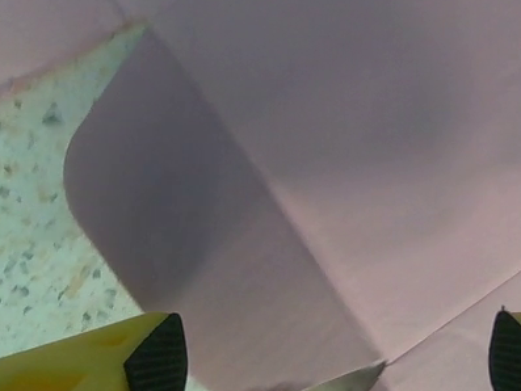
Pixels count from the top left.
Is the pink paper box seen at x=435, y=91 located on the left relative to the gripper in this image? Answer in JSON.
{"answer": false}

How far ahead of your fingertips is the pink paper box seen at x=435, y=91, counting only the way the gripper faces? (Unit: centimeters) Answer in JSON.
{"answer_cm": 5.2}

